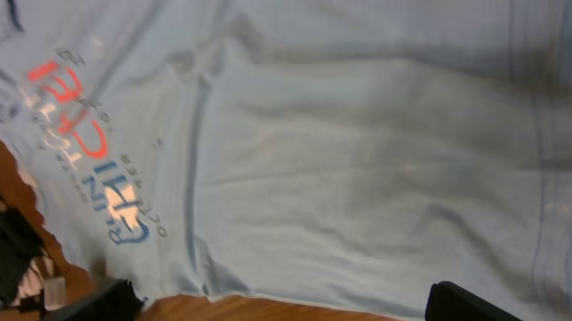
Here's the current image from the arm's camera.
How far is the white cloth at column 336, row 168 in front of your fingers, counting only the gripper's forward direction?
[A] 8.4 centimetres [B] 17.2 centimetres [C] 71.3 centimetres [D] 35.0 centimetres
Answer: [B] 17.2 centimetres
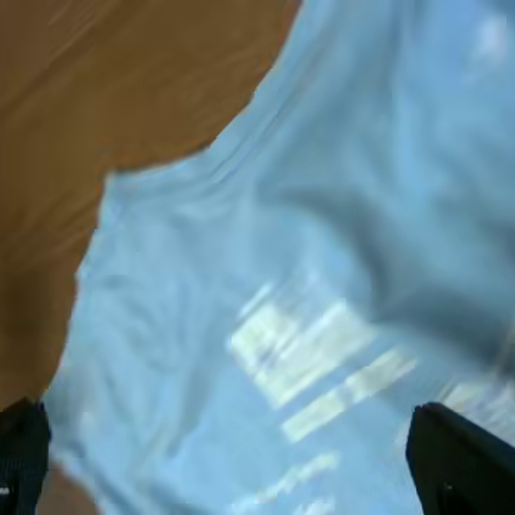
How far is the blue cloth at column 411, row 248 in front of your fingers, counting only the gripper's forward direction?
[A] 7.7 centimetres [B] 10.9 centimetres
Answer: [B] 10.9 centimetres
